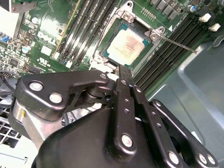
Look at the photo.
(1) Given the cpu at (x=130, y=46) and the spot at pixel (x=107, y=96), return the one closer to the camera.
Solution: I'd say the spot at pixel (x=107, y=96).
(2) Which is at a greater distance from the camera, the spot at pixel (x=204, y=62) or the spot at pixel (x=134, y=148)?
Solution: The spot at pixel (x=204, y=62).
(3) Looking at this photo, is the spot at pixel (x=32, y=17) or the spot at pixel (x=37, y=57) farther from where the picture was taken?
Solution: Probably the spot at pixel (x=37, y=57).
